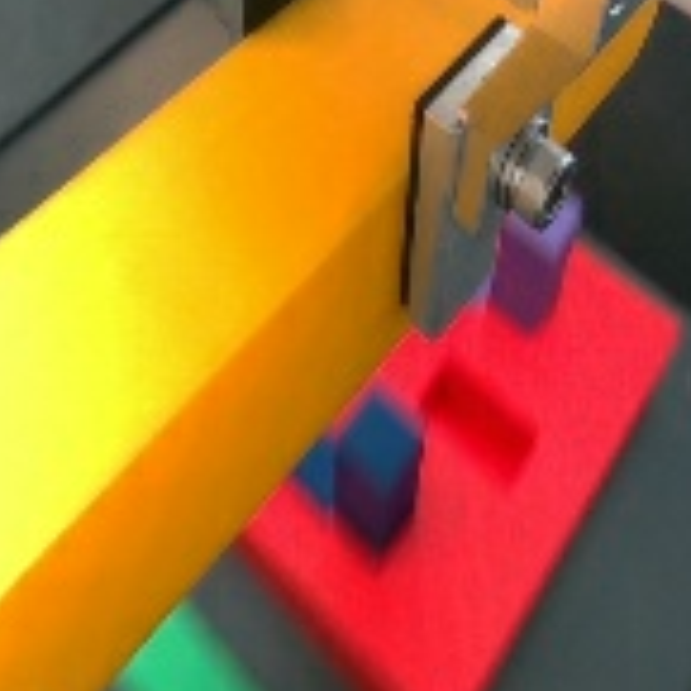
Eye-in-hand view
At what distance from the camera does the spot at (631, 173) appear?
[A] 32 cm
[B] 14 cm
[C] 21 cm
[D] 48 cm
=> [D]
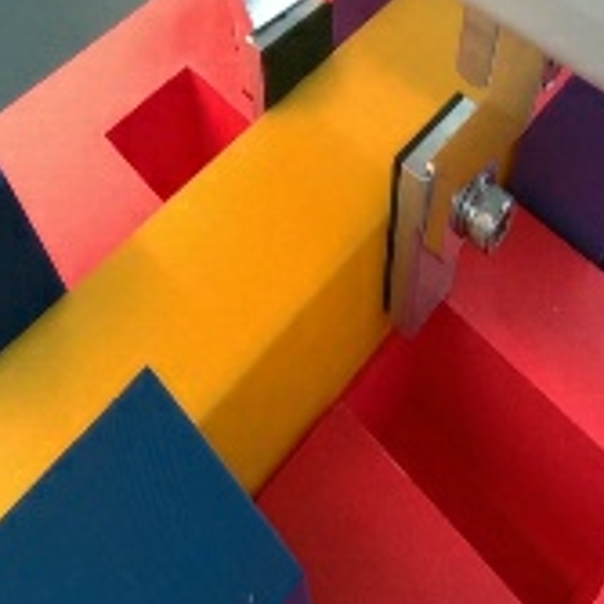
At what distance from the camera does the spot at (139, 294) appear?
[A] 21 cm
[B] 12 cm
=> [B]
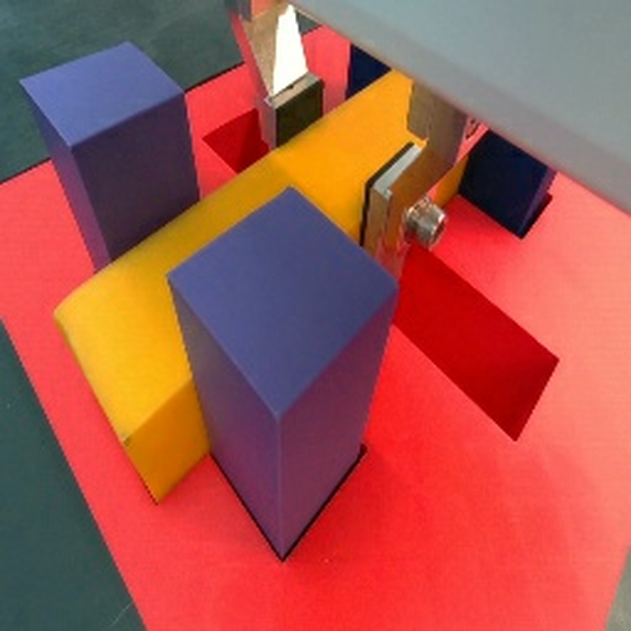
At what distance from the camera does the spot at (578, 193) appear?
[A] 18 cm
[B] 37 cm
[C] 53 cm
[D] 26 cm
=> [A]
